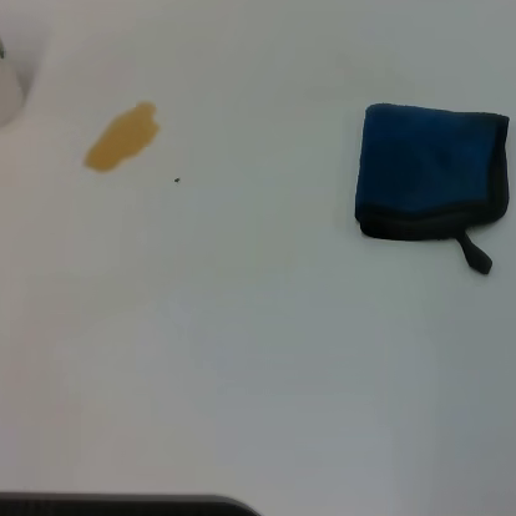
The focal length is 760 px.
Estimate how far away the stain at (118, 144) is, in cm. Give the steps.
Physical size ≈ 7.4 cm
Edges: (94, 169), (155, 108)
Apparent size = √((155 − 94)² + (169 − 108)²) = 86 px
Depth = focal length × physical size / apparent size = 760 × 7.4 / 86 = 65.4 cm
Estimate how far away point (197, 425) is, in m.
0.497
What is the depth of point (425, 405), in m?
0.500
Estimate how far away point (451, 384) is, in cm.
50.7
